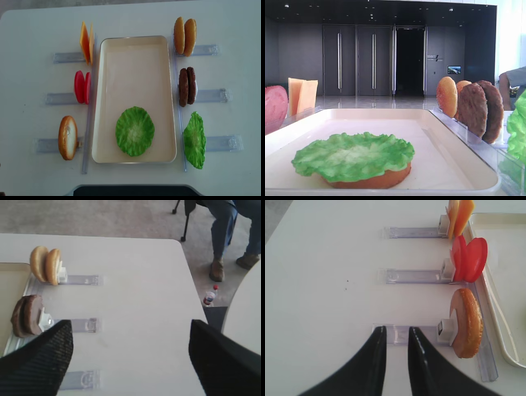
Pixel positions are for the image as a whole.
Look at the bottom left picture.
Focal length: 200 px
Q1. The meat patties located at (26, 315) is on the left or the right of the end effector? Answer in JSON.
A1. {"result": "left"}

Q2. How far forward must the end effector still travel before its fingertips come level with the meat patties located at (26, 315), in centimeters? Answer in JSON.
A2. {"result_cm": 24.6}

